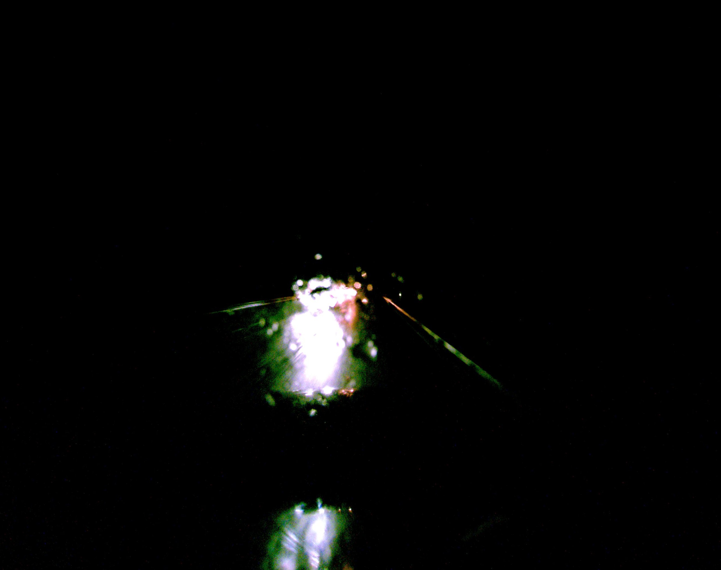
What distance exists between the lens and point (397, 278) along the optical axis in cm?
4641

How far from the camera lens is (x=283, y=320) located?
12.1 meters

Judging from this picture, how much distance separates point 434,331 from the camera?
826 centimetres

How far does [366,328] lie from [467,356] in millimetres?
4706

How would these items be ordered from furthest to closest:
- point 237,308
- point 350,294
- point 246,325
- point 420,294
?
point 350,294 → point 420,294 → point 237,308 → point 246,325

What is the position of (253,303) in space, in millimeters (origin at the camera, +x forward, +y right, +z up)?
(14519, -6049, -1073)

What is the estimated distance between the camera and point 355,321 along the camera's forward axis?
38.3 feet

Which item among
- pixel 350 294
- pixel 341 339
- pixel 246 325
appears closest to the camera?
pixel 341 339

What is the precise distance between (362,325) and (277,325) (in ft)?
11.3

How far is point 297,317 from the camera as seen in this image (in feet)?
42.7

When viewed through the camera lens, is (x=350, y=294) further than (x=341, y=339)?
Yes

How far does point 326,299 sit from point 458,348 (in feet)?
46.0

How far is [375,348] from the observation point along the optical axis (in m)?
6.66

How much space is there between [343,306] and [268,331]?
1101 cm

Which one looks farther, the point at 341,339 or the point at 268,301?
the point at 268,301

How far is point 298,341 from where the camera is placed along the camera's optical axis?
24.5ft

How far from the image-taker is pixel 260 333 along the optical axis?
913 cm

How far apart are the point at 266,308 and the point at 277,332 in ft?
25.5

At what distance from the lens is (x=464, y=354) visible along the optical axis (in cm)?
552

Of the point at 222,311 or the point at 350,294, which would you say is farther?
the point at 350,294

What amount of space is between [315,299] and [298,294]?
5.67m

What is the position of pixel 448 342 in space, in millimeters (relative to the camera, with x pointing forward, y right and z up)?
(6612, 2040, -1434)

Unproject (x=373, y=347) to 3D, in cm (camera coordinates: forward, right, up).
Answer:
(674, 21, -158)
